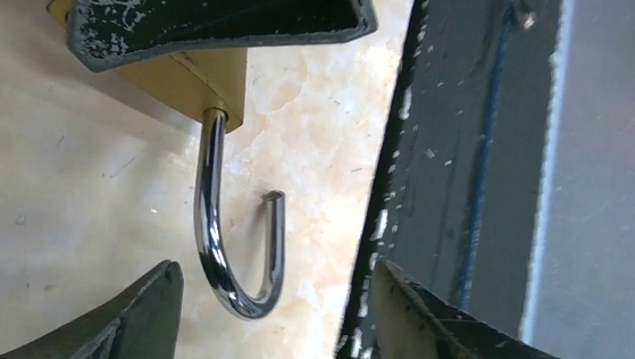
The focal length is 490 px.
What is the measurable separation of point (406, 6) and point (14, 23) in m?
0.18

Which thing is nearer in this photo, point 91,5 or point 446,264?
point 91,5

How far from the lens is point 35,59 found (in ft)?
0.50

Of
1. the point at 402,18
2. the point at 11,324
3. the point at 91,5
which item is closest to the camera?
the point at 91,5

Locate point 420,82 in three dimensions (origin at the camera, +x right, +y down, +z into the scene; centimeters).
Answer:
(5.2, -4.9, 25.9)

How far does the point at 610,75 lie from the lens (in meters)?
0.38

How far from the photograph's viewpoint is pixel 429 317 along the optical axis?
0.10 metres

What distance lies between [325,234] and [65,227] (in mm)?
106

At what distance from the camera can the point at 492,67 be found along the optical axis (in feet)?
0.97

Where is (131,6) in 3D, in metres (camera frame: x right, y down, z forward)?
(-0.045, -0.042, 0.117)

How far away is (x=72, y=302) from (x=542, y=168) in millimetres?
274

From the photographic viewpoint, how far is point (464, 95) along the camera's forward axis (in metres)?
0.28

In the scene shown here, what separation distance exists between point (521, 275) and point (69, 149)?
0.25m

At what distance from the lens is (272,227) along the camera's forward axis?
195 mm

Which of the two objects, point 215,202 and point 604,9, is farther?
point 604,9

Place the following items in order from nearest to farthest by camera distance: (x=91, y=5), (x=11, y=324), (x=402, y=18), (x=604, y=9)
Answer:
1. (x=91, y=5)
2. (x=11, y=324)
3. (x=402, y=18)
4. (x=604, y=9)

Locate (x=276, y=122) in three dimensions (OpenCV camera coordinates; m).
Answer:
(-0.017, -0.024, 0.206)

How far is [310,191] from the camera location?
0.695 feet

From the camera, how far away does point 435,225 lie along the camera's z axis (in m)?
0.25

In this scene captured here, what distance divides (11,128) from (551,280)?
294 mm

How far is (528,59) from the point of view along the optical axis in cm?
31.7

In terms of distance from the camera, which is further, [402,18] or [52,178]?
[402,18]

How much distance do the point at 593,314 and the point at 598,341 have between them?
0.02m
